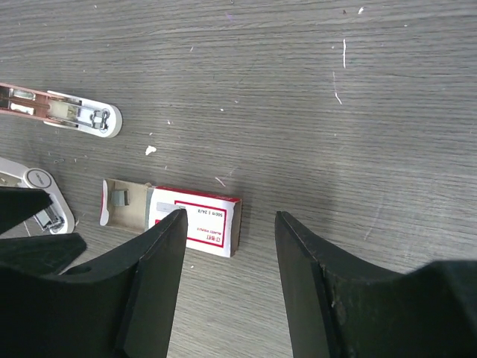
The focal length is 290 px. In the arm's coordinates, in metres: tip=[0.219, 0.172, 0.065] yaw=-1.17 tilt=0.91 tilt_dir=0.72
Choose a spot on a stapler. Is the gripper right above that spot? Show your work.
Stapler: at (60, 110)
Spot straight below the gripper: (262, 206)
Offset right in the picture ≈ -0.164 m
Offset up in the picture ≈ 0.076 m
Picture right, in the arm's axes = (cos(yaw), sin(yaw)) = (cos(-1.17), sin(-1.17)) = (0.390, -0.921)
Picture up, in the arm's axes = (-sin(yaw), cos(yaw)) = (0.921, 0.390)
Move = offset right × picture right + offset up × picture up = -0.164 × (0.390, -0.921) + 0.076 × (0.921, 0.390) = (0.006, 0.181) m
Goal = tip + move = (0.219, 0.172) + (0.006, 0.181) = (0.225, 0.353) m
Distance to move = √(0.006² + 0.181²) = 0.181 m
Lined up (within 0.02 m)? 0.181 ≥ 0.02, so no
